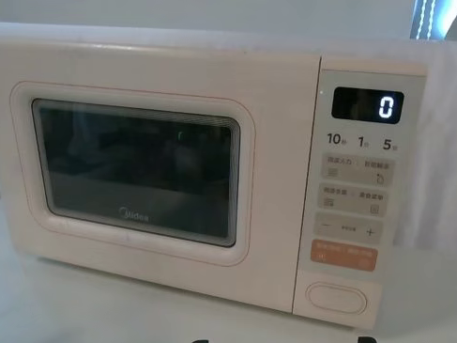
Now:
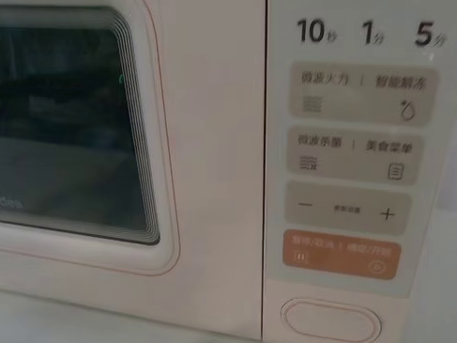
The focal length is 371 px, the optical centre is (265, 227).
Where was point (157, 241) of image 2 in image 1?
[233, 245]
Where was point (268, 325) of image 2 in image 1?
[297, 301]
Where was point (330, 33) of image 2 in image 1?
[343, 140]
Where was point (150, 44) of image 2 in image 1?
[251, 138]
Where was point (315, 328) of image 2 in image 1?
[327, 303]
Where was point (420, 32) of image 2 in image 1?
[385, 143]
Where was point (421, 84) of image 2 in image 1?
[387, 166]
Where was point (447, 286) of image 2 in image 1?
[417, 295]
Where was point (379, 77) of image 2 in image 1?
[366, 162]
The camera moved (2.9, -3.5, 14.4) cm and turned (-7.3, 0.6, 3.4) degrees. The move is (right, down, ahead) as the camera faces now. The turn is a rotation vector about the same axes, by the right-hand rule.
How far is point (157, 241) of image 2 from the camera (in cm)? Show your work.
Same point in image 1: (233, 245)
Lens distortion: small
Without the rotation = (233, 245) rotated by (7.3, -0.6, -3.4) degrees = (229, 200)
Disparity in x = 229 − 157 = 72 px
Pixels from centre = 229 − 265 = -36 px
Depth = (focal length × move right − pixels from centre × move ahead) ÷ disparity = (371 × 2.9 − (-36) × 14.4) ÷ 72 = (1075.9 − (-518.4)) ÷ 72 = 1594.3 ÷ 72 = 22.1 cm
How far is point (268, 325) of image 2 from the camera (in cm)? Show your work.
Same point in image 1: (297, 301)
Lens distortion: small
Without the rotation = (297, 301) rotated by (7.3, -0.6, -3.4) degrees = (295, 251)
Disparity in y = 251 − 325 = -74 px
Pixels from centre = 251 − 227 = 24 px
Depth = (focal length × move down − pixels from centre × move ahead) ÷ disparity = (371 × (-3.5) − 24 × 14.4) ÷ (-74) = (-1298.5 − 345.6) ÷ (-74) = -1644.1 ÷ (-74) = 22.2 cm
